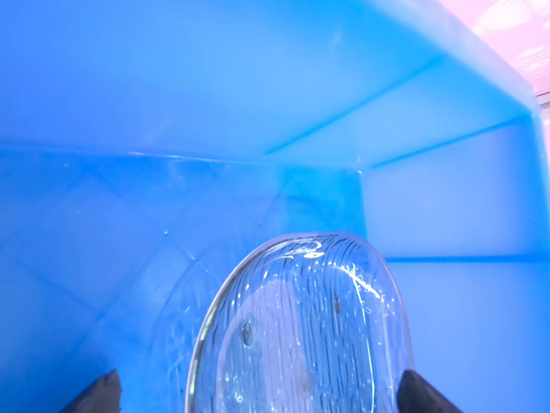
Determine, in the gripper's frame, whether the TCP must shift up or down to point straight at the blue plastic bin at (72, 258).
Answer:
up
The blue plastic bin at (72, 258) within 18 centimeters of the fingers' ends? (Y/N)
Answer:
Y
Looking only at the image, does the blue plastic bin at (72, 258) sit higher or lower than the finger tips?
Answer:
higher
